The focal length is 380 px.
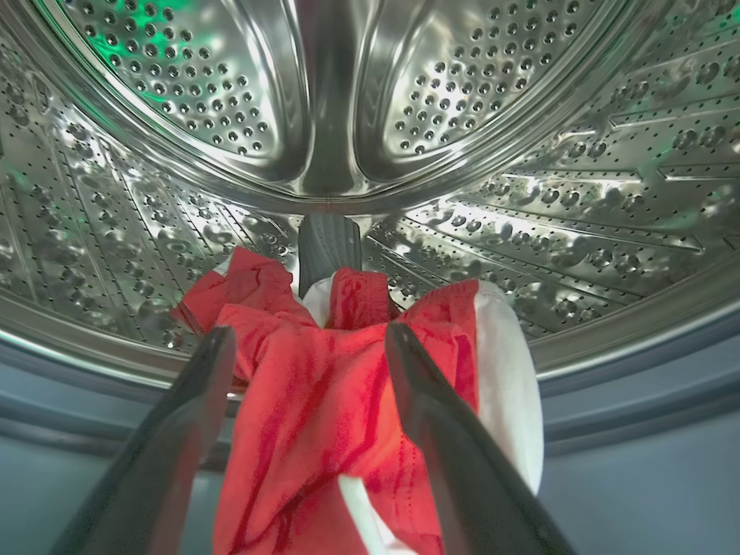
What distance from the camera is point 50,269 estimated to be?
0.703 feet

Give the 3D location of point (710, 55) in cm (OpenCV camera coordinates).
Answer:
(22.6, -14.8, 26.9)

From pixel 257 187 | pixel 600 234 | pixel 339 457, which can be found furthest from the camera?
pixel 257 187

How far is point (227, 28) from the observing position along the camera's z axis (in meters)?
0.30

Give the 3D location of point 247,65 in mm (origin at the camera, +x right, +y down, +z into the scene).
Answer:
(-107, -186, 323)

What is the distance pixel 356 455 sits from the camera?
0.13 meters

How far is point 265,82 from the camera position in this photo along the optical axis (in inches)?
13.19

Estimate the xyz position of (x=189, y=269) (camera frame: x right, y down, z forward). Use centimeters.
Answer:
(-14.1, -0.6, 28.1)

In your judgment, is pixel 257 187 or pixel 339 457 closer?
pixel 339 457

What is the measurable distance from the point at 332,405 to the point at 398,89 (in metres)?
0.30

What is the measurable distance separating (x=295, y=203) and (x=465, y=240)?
0.558 feet

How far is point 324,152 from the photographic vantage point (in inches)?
14.75

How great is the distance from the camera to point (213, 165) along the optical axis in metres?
0.35

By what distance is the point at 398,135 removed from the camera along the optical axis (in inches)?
14.62

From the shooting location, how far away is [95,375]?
0.14 meters

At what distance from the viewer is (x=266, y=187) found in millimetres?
375

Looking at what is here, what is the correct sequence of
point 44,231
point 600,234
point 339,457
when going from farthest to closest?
point 600,234 → point 44,231 → point 339,457

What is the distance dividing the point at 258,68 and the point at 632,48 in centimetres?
29.4

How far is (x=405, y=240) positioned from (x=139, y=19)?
29.4 cm

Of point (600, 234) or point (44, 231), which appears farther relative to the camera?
point (600, 234)

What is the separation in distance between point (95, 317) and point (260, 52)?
0.830 ft

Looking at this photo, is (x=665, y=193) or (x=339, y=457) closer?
(x=339, y=457)

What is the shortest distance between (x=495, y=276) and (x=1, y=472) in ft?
1.03
